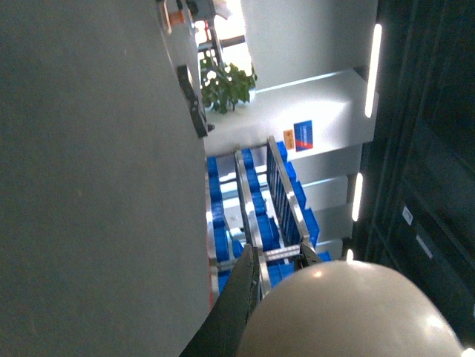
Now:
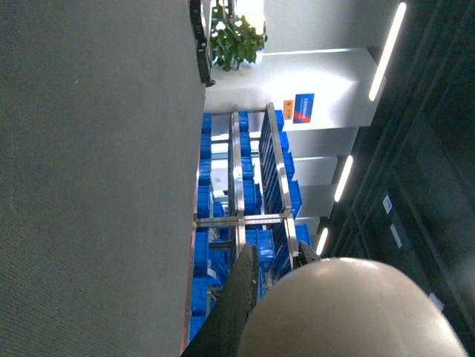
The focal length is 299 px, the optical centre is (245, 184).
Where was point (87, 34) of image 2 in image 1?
[85, 145]
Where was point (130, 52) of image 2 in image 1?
[126, 142]
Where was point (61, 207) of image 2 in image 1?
[77, 313]
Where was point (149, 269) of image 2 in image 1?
[170, 342]
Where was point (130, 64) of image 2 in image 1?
[127, 152]
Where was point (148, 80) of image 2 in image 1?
[145, 159]
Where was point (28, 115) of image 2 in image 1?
[40, 241]
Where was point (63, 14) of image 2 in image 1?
[62, 139]
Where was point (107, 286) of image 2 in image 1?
out of view
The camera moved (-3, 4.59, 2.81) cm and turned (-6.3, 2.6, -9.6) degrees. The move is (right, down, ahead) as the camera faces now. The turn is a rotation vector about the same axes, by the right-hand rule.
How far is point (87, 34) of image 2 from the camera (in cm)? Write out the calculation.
Same point in image 1: (85, 145)
Lens distortion: small
Corrected for the turn = (85, 145) rotated by (6.3, -2.6, 9.6) degrees = (75, 81)
Shift in y = 81 − 34 = 47 px
Pixels from centre = 81 − 184 = -103 px
Depth = (focal length × move down − pixels from centre × move ahead) ÷ shift = (299 × 4.59 − (-103) × 2.81) ÷ 47 = (1372.41 − (-289.43)) ÷ 47 = 1661.84 ÷ 47 = 35.4 cm
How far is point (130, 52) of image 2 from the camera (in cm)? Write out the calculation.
Same point in image 1: (126, 142)
Lens distortion: small
Corrected for the turn = (126, 142) rotated by (6.3, -2.6, 9.6) degrees = (119, 85)
Shift in y = 85 − 52 = 33 px
Pixels from centre = 85 − 184 = -99 px
Depth = (focal length × move down − pixels from centre × move ahead) ÷ shift = (299 × 4.59 − (-99) × 2.81) ÷ 33 = (1372.41 − (-278.19)) ÷ 33 = 1650.6 ÷ 33 = 50.0 cm
